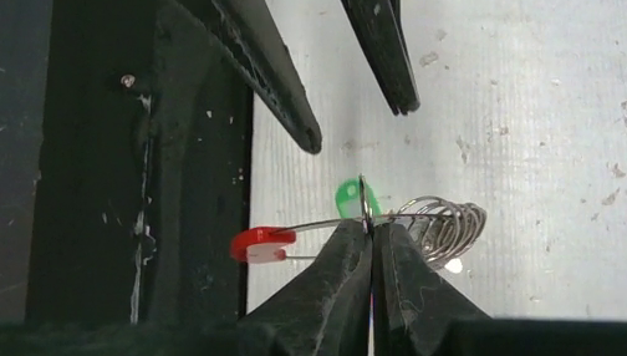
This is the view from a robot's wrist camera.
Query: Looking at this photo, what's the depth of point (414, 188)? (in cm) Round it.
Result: 31 cm
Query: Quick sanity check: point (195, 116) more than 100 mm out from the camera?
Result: yes
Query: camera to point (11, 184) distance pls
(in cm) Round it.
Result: 37 cm
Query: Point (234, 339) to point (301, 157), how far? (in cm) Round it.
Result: 29 cm
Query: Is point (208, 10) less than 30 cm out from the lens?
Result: yes
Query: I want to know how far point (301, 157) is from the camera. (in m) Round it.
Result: 0.33 m
